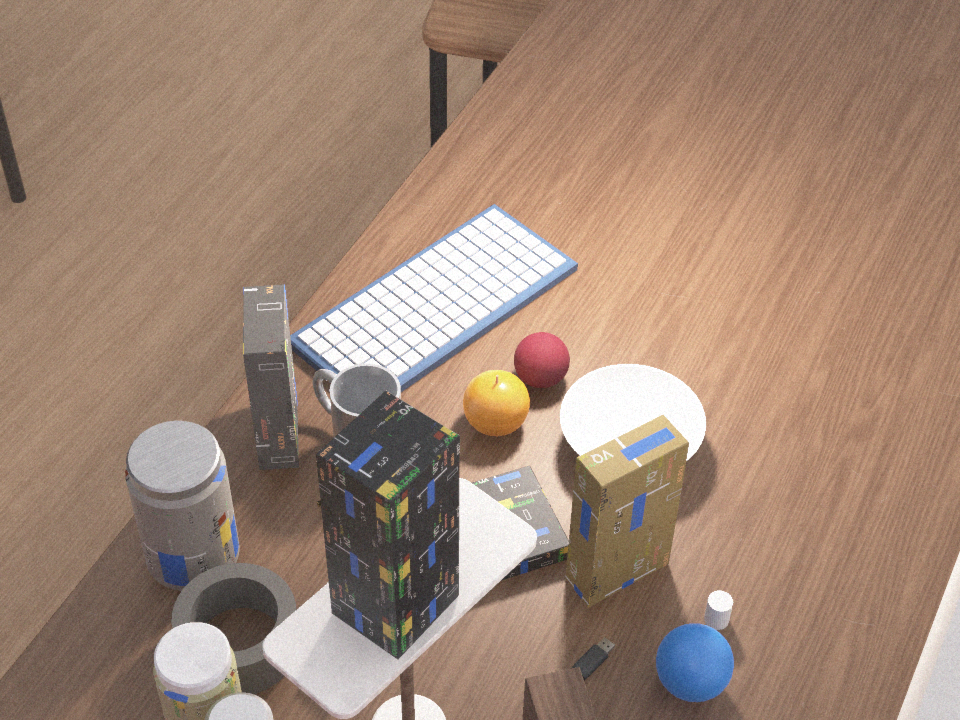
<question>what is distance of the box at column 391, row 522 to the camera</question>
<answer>approx. 1.06 m</answer>
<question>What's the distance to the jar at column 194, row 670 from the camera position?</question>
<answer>approx. 1.25 m</answer>
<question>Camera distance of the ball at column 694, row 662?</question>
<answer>approx. 1.36 m</answer>
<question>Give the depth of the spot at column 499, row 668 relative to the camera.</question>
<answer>approx. 1.43 m</answer>
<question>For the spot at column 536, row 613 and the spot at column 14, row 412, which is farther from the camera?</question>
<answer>the spot at column 14, row 412</answer>
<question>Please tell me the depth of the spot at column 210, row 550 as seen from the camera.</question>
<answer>approx. 1.44 m</answer>
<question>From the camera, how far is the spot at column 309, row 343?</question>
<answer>approx. 1.66 m</answer>
